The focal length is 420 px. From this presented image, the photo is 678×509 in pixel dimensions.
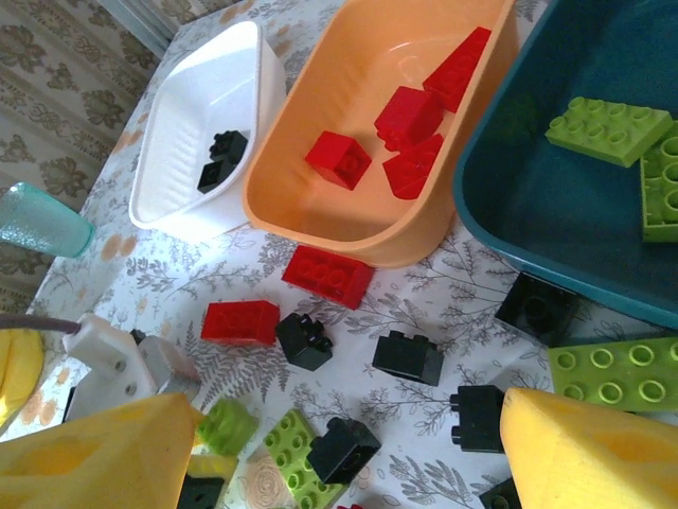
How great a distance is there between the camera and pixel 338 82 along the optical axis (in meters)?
0.375

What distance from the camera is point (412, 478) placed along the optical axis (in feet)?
0.779

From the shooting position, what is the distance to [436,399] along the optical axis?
24.9 centimetres

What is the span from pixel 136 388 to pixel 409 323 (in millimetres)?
167

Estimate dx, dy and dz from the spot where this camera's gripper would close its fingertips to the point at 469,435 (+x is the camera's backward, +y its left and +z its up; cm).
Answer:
(-11.0, -6.2, -5.4)

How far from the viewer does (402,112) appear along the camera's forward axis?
313 mm

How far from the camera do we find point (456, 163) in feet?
0.825

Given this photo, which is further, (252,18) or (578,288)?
(252,18)

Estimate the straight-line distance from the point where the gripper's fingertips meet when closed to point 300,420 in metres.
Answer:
0.205

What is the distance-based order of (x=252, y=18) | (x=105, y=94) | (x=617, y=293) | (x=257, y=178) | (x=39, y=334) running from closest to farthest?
(x=617, y=293), (x=257, y=178), (x=39, y=334), (x=252, y=18), (x=105, y=94)

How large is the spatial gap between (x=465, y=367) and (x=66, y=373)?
449 millimetres

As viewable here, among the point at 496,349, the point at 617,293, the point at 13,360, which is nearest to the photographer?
the point at 617,293

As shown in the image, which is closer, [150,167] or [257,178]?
[257,178]

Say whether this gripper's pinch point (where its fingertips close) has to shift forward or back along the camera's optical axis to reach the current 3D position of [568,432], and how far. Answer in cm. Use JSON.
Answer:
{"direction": "back", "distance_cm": 2.4}

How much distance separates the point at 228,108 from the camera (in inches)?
20.38

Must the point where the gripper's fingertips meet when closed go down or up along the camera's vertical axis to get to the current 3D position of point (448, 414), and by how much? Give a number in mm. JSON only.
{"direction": "down", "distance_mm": 58}

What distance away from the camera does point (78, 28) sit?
0.683 meters

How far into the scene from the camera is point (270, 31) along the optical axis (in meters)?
0.555

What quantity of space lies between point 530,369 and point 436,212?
0.105m

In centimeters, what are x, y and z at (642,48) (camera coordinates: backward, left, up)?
(-27.1, -19.9, 13.6)

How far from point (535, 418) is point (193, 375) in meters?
0.200

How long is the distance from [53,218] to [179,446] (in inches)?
21.88

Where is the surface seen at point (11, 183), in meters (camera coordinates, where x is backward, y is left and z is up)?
(-0.622, 0.504, 0.107)

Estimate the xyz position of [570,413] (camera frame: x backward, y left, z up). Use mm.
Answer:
(-77, -43, -30)

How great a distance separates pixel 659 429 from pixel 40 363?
1.983ft

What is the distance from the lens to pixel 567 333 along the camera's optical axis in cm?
22.7

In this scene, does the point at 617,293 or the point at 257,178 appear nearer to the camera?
the point at 617,293
